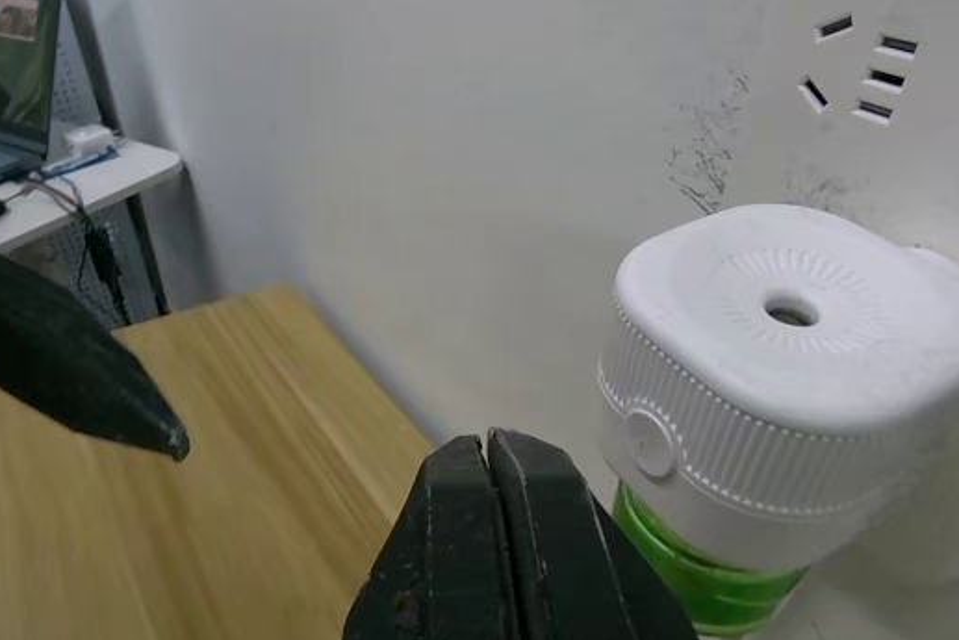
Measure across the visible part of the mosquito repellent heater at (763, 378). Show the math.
True size: about 6.3 cm
Edge pixels: (640, 244), (884, 511)
Size in pixels = sqrt((884 - 640)^2 + (511 - 244)^2) = 362 px
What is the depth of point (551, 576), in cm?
6.7
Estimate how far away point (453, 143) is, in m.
0.35
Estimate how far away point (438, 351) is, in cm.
45.0
